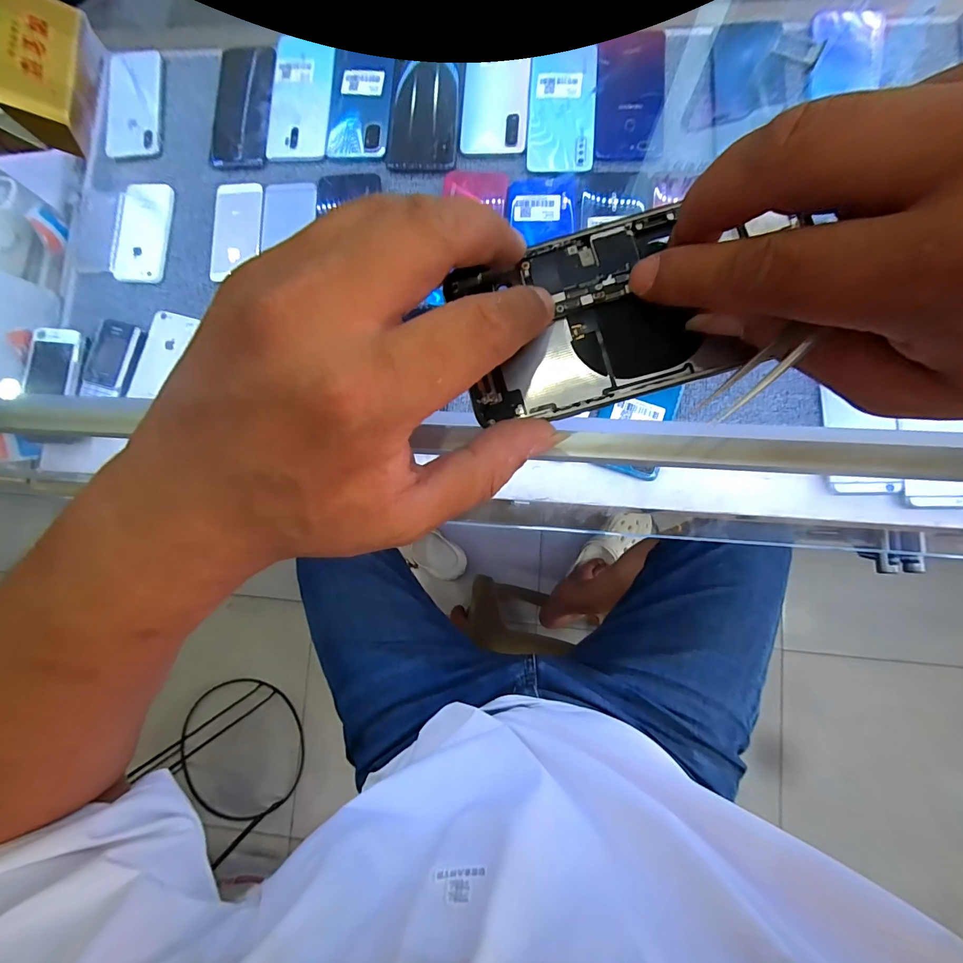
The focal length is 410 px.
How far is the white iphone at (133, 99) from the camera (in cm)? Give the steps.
Edge pixels: (133, 52), (132, 160)
Actual size across the view ~ 13.5 cm
Size in the image = sqrt((133 - 132)**2 + (160 - 52)**2) = 108 px
Distance from the camera = focal length * actual size / size in the image = 410 * 13.5 / 108 = 51.2 cm
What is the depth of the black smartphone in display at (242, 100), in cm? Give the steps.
Edge pixels: (248, 47), (236, 168)
Actual size across the view ~ 14.9 cm
Size in the image = sqrt((248 - 236)**2 + (168 - 47)**2) = 122 px
Distance from the camera = focal length * actual size / size in the image = 410 * 14.9 / 122 = 50.1 cm
